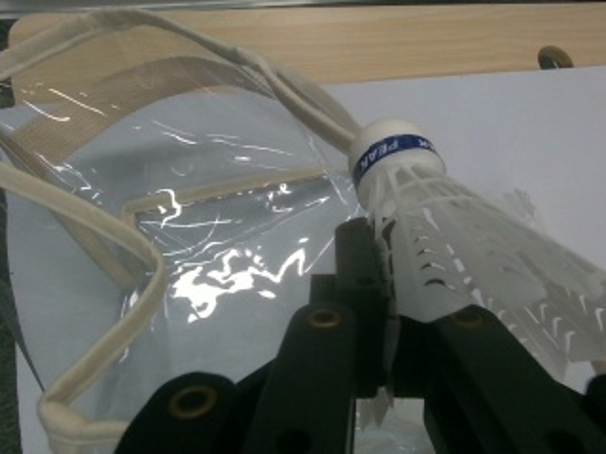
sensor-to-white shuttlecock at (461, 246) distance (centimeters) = 8.9
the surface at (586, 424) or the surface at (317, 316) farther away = surface at (317, 316)
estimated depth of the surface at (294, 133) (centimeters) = 35.1
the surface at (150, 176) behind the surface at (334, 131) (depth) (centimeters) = 15.7
